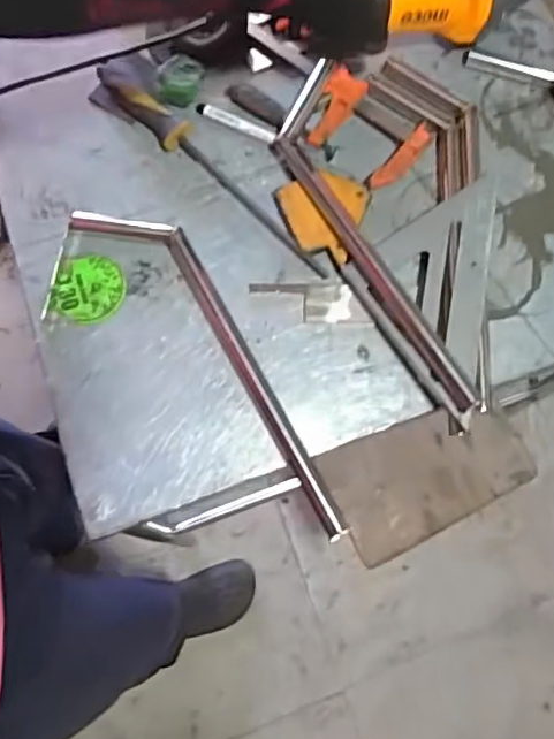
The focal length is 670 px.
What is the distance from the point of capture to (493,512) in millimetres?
1495

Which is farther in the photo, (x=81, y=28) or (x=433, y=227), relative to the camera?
(x=433, y=227)

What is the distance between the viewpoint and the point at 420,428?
3.295 feet

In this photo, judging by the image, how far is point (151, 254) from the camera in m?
0.617

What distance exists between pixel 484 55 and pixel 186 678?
1.236 m

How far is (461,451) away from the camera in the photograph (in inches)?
39.52

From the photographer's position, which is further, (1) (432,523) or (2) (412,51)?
(1) (432,523)

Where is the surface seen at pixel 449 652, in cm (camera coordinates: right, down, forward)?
(34.8, 56.3, 139.9)

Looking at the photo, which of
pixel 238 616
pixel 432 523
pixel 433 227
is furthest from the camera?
pixel 238 616

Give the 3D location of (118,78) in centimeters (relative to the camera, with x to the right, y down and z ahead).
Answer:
(-15.5, -28.4, 63.8)

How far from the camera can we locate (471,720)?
1.369 meters

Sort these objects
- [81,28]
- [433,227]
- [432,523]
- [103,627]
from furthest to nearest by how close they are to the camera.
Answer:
[432,523]
[103,627]
[433,227]
[81,28]

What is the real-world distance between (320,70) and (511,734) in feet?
4.282

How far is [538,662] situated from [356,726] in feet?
1.258

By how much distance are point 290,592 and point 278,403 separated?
0.917 meters

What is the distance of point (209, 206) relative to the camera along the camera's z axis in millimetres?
631

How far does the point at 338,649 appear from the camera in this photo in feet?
4.569

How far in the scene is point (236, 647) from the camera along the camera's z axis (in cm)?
139.2

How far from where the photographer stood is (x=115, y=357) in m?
0.601

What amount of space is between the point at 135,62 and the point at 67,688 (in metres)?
0.609

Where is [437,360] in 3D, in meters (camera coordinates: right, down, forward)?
(0.133, -0.008, 0.557)

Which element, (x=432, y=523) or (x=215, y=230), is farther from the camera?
(x=432, y=523)

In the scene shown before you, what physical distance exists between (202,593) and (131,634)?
56.9cm
